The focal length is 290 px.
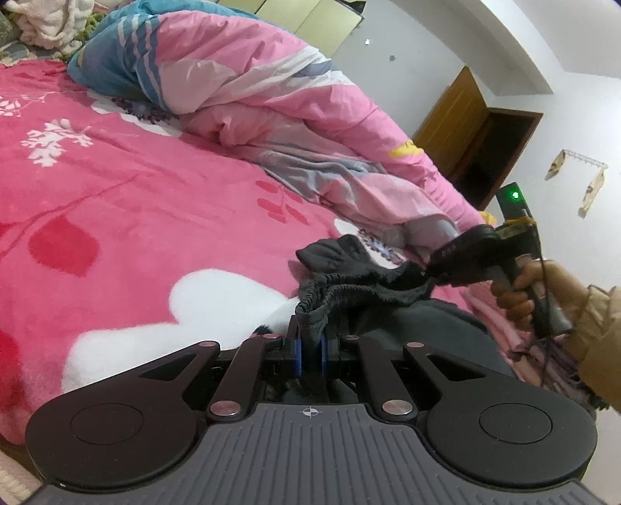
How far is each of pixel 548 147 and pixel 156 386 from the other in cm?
258.4

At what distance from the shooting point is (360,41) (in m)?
2.115

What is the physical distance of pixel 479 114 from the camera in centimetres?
235.3

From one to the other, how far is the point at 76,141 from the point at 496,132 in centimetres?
318.4

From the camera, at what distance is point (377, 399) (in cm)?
6.5

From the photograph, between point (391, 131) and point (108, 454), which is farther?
point (391, 131)

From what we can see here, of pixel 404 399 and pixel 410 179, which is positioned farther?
pixel 410 179

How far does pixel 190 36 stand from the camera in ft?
1.121

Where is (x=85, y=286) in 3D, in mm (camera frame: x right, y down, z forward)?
(-115, 16, 115)

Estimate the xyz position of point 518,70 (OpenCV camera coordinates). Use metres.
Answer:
(2.212, -1.974, 2.029)

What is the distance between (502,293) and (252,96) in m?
0.491

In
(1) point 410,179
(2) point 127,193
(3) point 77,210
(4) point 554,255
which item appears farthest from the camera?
(4) point 554,255

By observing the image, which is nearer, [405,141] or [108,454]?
[108,454]

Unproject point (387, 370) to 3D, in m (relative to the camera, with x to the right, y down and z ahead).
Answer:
(0.022, 0.034, 0.079)

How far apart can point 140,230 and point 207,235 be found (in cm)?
6.2

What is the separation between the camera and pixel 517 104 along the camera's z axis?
2045 millimetres

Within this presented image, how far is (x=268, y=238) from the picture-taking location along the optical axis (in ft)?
1.007

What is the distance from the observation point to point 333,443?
0.052 m

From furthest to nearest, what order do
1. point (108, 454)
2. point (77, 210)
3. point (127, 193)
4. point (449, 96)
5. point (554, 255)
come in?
point (449, 96) > point (554, 255) > point (127, 193) > point (77, 210) > point (108, 454)

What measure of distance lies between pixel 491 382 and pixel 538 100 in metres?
3.067

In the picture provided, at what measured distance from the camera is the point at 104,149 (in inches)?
9.34

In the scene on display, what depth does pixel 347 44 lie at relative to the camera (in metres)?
2.110

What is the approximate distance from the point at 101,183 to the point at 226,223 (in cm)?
12.7
